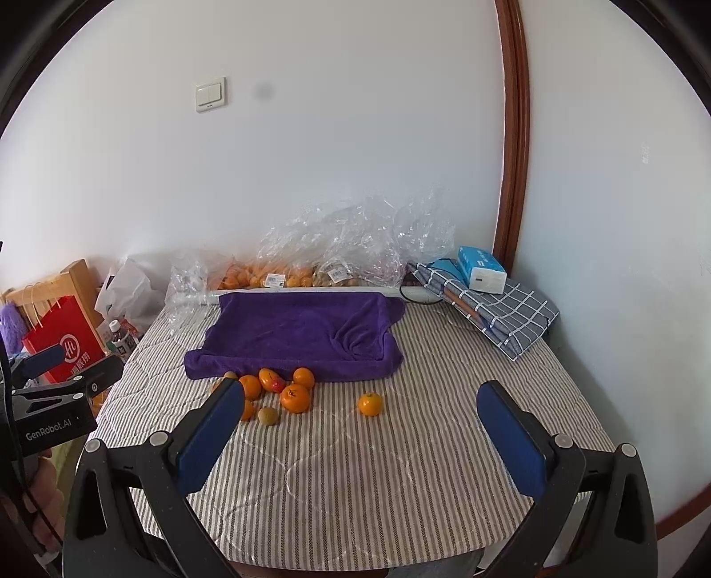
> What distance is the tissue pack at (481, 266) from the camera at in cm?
56 cm
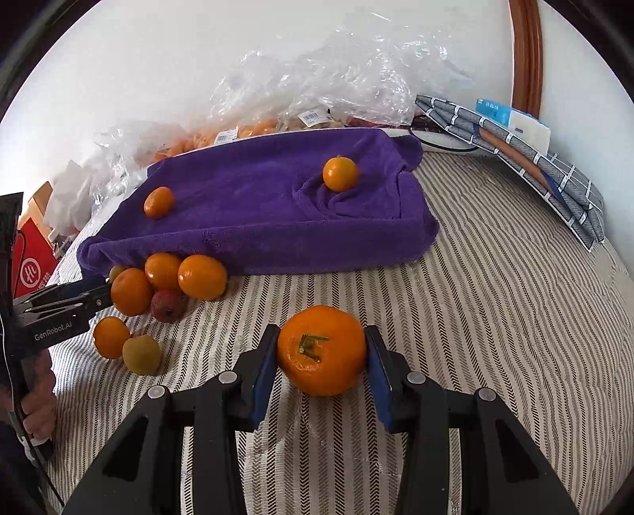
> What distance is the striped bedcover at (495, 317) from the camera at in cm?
13 cm
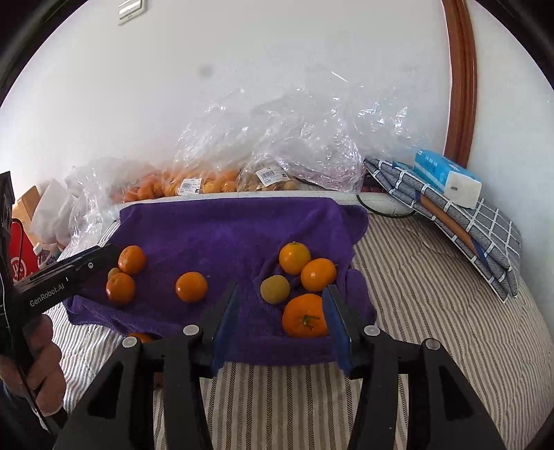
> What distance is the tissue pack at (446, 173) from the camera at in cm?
26 cm
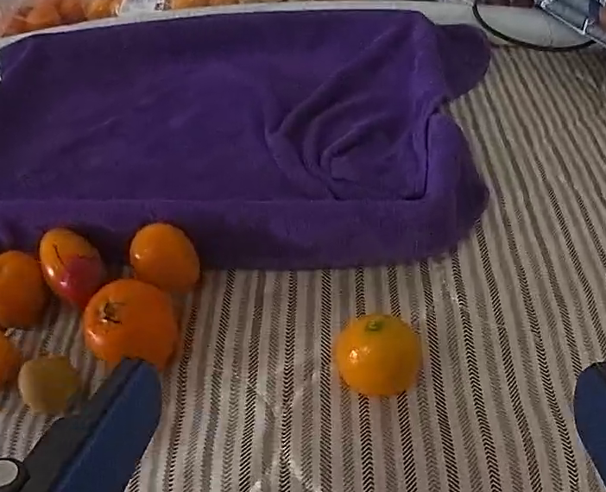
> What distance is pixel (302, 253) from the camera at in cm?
25 cm
